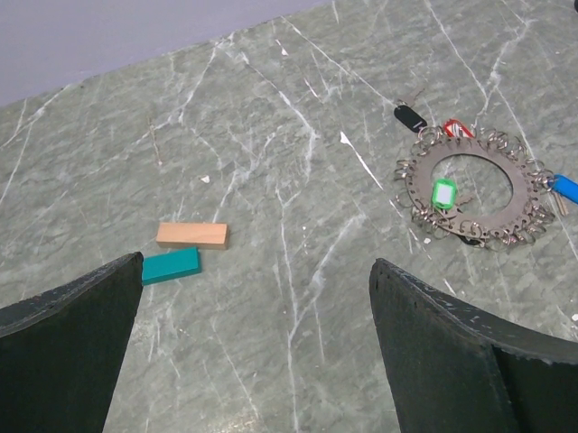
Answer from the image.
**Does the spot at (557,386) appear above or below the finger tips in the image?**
Below.

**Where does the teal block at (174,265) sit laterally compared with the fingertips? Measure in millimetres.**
Left: 94 mm.

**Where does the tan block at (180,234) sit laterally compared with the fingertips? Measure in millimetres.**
Left: 93 mm.

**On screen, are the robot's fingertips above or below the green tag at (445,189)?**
Below.

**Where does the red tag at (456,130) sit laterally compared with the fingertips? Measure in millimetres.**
Right: 231 mm.

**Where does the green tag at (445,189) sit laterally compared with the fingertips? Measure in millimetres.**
Right: 196 mm.

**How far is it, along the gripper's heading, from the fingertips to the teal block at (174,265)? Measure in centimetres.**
13.4 cm.

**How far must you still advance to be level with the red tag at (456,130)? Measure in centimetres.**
30.6 cm.

